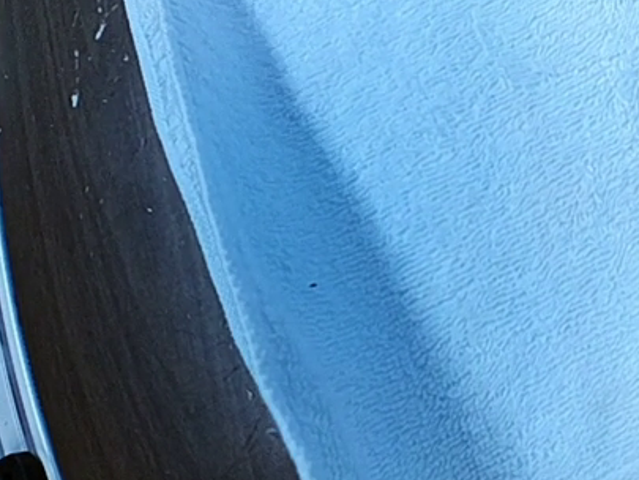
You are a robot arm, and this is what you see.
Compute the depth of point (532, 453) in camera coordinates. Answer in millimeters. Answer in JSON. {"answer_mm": 116}
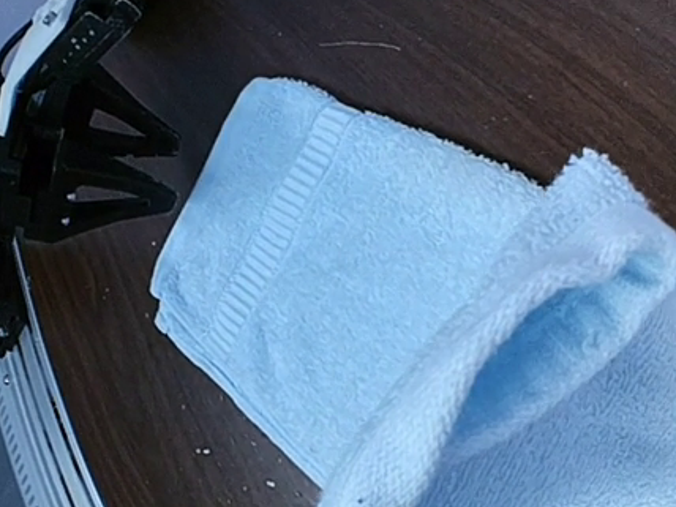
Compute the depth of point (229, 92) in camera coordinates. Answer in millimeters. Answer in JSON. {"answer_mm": 335}
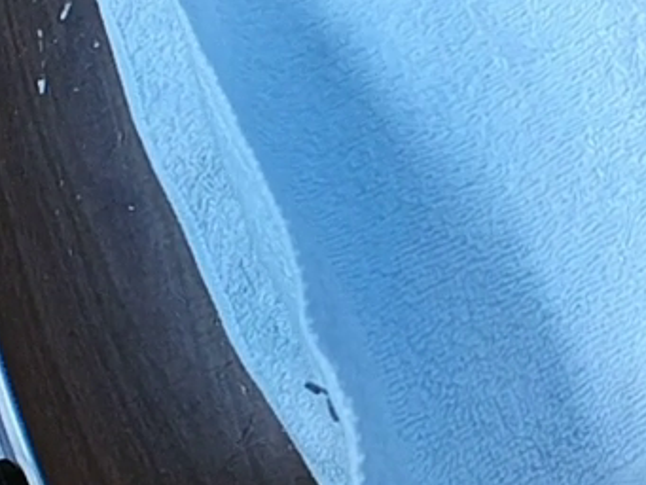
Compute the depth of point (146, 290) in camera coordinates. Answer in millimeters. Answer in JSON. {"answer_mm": 216}
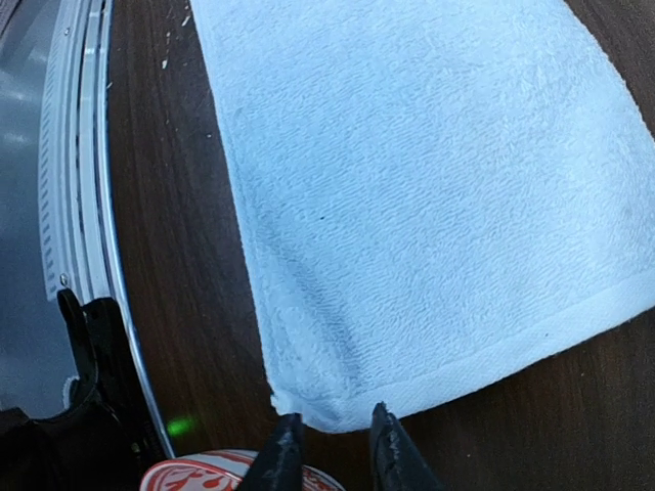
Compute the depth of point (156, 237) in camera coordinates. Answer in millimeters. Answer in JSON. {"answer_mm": 179}
